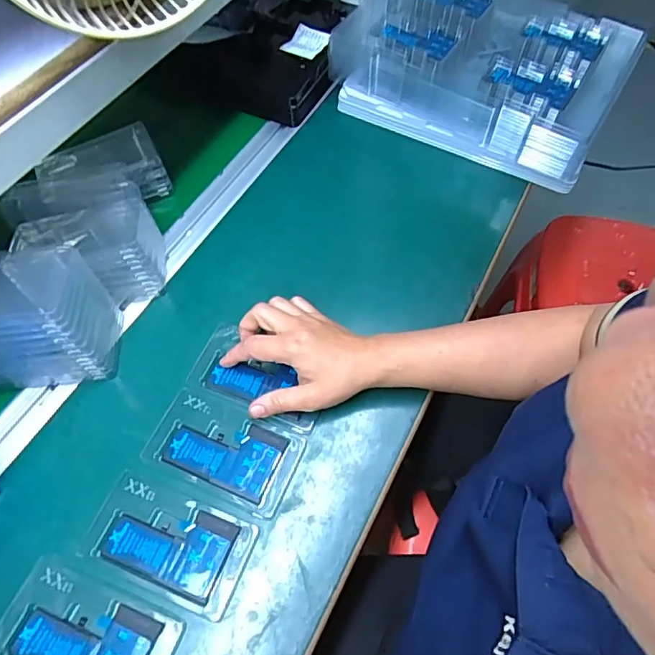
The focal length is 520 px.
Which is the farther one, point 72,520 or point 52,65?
point 72,520

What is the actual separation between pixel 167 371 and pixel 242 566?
194 millimetres

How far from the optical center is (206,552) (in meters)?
0.431

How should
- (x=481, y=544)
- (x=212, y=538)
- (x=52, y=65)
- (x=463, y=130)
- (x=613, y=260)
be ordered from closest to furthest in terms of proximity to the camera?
1. (x=481, y=544)
2. (x=52, y=65)
3. (x=212, y=538)
4. (x=463, y=130)
5. (x=613, y=260)

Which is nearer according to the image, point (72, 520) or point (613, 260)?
point (72, 520)

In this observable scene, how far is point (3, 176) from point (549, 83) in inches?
21.95

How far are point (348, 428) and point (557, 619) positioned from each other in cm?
28.9

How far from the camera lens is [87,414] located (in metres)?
0.492

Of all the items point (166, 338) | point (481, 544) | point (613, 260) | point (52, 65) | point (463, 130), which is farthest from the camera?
point (613, 260)

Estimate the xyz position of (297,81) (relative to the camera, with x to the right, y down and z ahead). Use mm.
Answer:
(-39, -320, 663)

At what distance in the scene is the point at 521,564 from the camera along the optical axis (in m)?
0.225

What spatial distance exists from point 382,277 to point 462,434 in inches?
8.23

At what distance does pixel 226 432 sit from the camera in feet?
1.554

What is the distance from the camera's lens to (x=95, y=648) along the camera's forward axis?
0.399 meters

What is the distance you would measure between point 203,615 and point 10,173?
37.3 centimetres

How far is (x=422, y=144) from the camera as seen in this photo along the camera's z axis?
2.146 ft

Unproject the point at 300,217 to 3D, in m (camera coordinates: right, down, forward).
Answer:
(-0.031, -0.129, 0.605)

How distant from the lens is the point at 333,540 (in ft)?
1.436

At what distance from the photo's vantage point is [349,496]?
45.4cm

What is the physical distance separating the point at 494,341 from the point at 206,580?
1.020 feet

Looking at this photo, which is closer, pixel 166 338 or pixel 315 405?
pixel 315 405

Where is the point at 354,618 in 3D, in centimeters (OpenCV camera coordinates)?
(3.1, 32.2, 58.6)

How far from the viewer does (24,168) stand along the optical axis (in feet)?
1.360
